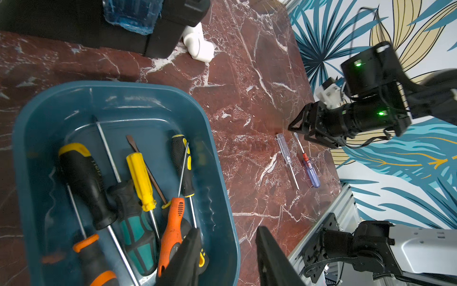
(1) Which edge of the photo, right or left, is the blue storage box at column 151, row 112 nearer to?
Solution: left
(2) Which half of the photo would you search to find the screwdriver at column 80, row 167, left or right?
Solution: left
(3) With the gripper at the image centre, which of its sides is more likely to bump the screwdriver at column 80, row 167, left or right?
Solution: left
